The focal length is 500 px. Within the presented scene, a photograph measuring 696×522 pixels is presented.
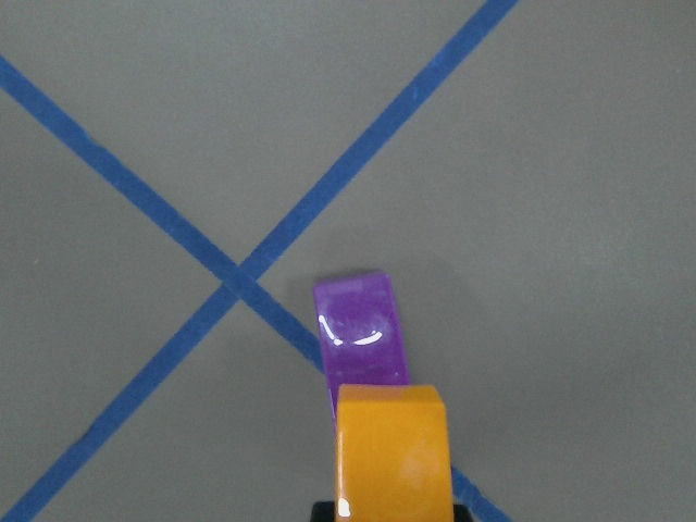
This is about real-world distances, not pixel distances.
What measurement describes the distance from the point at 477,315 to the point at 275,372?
0.091m

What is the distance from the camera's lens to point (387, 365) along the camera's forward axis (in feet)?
0.625

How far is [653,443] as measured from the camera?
224mm

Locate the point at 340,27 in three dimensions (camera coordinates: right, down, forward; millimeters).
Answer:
(-4, -96, 209)

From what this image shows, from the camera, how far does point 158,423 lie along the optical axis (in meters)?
0.218

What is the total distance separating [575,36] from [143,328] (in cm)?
22.2

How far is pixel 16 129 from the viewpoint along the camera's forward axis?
0.208 meters

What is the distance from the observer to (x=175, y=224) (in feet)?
0.697

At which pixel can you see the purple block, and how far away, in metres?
(359, 326), 0.193 metres

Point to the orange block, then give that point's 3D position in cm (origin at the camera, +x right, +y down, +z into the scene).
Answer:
[390,452], at (1.1, 5.3, 13.8)

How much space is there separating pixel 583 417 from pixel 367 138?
155mm

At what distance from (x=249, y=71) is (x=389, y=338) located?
0.124 meters

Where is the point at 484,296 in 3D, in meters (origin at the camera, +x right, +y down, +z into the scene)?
(0.059, 0.016, 0.218)

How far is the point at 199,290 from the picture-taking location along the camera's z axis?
0.705ft

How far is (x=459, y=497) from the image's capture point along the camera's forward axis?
8.79 inches

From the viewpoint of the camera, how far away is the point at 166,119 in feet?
0.688
